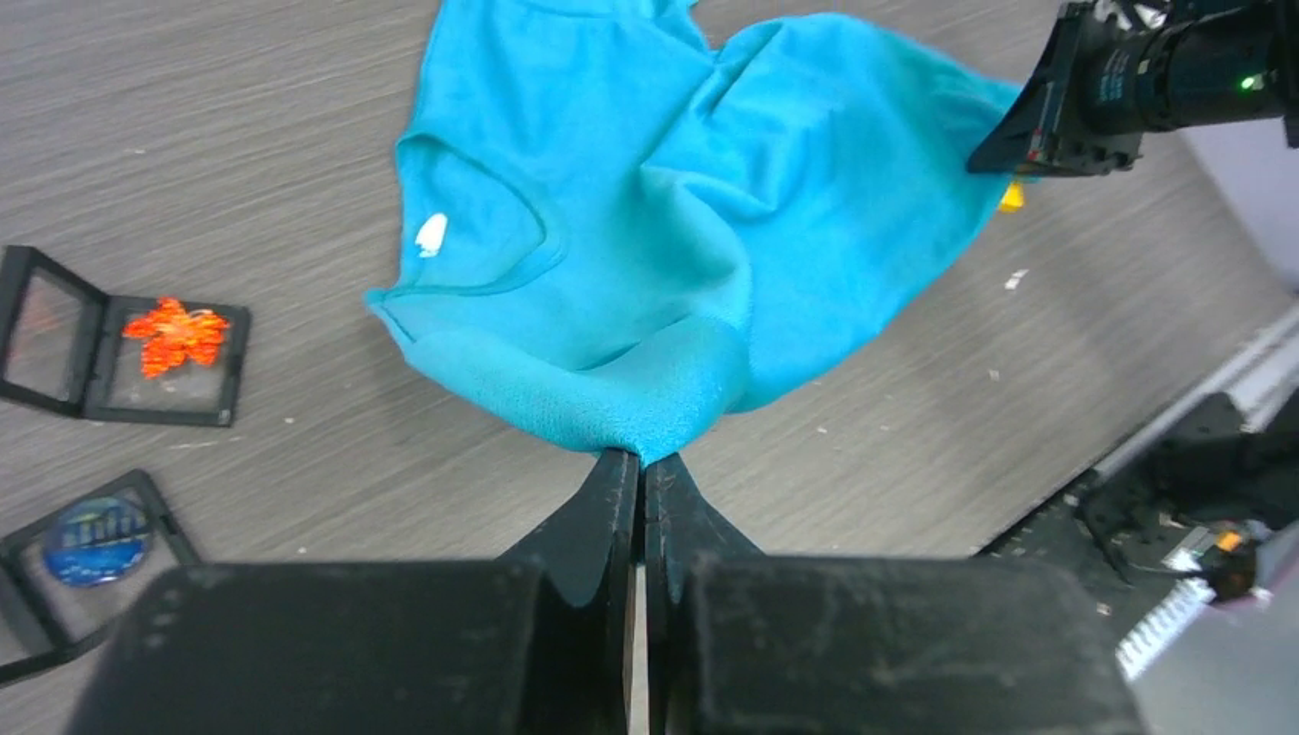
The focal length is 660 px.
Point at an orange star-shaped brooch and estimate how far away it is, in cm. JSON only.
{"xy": [183, 336], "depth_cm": 35.6}
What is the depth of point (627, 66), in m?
0.470
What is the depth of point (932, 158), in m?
0.500
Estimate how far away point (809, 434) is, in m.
0.455
